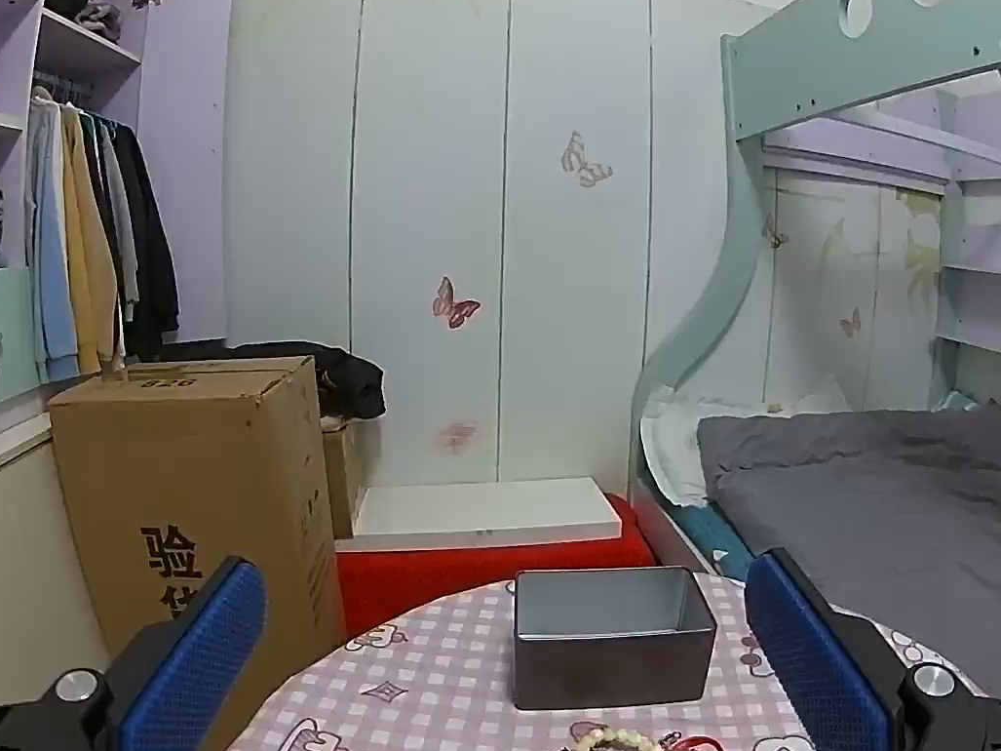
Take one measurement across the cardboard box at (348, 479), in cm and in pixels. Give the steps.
Physical size ≈ 26.2 cm
Endpoints: (343, 421), (353, 536)
Size in the image = sqrt((353 - 343)^2 + (536 - 421)^2) = 115 px
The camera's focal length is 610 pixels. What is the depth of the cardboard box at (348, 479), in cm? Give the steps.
Distance from the camera = focal length * physical size / size in the image = 610 * 26.2 / 115 = 139.0 cm
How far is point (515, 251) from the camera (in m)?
1.524
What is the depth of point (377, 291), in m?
1.510
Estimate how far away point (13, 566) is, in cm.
69.2
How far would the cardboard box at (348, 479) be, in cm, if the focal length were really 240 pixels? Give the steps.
Distance from the camera = focal length * physical size / size in the image = 240 * 26.2 / 115 = 54.7 cm
